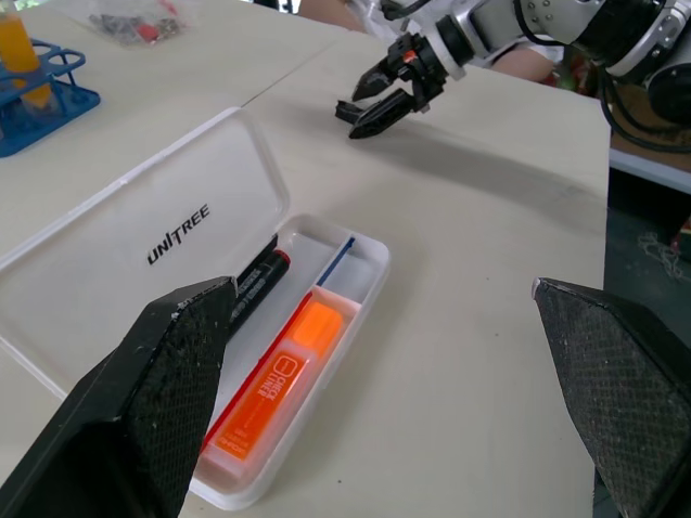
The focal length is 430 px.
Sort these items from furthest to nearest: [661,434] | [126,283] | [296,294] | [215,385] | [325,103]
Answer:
[325,103] > [296,294] > [126,283] > [215,385] > [661,434]

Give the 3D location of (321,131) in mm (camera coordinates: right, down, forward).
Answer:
(-25, -133, 450)

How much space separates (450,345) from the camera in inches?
11.29

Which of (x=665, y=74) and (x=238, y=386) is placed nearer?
(x=238, y=386)

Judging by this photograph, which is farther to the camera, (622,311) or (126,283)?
(126,283)

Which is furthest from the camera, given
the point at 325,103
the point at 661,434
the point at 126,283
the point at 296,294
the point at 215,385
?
the point at 325,103

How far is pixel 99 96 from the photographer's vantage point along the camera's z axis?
17.64 inches

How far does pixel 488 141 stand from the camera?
1.555 feet

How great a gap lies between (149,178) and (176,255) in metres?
0.046

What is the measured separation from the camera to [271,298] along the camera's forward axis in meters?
0.290

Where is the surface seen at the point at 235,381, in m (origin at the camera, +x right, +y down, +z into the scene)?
(-0.063, 0.071, 0.248)

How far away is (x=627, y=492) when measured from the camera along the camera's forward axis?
6.8 cm

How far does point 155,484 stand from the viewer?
6.3 cm

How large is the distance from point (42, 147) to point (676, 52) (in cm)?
53.8

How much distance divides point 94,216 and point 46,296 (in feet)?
0.142

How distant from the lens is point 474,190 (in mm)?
410

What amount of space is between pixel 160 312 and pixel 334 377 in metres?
0.201

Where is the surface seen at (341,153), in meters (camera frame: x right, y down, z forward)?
(-0.004, -0.105, 0.426)

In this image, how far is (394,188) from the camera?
39.6 centimetres

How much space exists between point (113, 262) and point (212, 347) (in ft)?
0.536

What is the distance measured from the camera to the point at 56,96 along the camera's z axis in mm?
421

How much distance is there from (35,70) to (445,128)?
413mm
